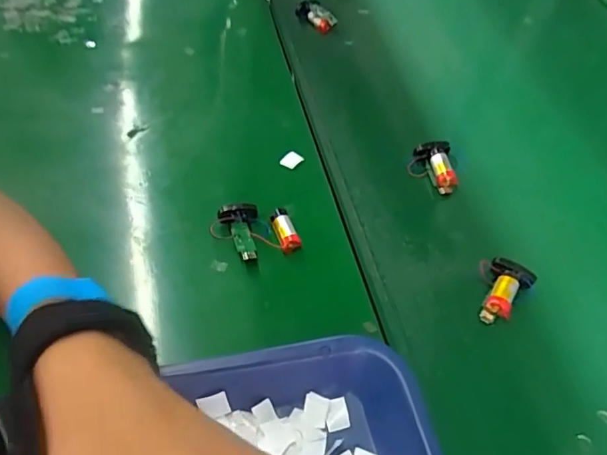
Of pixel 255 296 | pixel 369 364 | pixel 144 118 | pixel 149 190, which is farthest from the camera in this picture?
pixel 144 118

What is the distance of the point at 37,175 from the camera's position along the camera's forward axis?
0.456 m

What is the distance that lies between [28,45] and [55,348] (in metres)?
0.480

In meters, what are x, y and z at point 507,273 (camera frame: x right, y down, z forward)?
(0.157, 0.036, 0.419)

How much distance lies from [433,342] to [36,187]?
36.3 cm

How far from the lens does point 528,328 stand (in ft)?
1.370

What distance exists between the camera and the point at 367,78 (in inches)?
23.23

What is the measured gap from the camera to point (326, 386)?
0.350 metres

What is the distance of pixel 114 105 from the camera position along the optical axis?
507mm

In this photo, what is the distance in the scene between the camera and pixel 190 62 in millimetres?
566

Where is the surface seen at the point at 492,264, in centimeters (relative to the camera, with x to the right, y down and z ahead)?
(14.8, 2.9, 42.5)

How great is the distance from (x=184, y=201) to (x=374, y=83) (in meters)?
0.264

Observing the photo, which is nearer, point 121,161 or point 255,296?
point 255,296

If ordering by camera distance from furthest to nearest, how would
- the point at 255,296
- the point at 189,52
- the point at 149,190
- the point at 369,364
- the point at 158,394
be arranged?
the point at 189,52, the point at 149,190, the point at 255,296, the point at 369,364, the point at 158,394

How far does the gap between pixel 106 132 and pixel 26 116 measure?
8.6 centimetres

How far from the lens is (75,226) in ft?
1.386

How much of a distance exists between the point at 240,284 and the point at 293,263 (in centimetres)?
4.6

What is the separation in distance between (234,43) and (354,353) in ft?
1.322

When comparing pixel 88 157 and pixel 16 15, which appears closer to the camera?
pixel 88 157

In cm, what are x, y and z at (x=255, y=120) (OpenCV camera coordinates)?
(-5.0, -11.0, 53.1)

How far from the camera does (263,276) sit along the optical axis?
1.344ft

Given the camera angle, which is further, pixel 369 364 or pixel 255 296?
pixel 255 296

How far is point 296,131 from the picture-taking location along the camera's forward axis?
0.505 meters
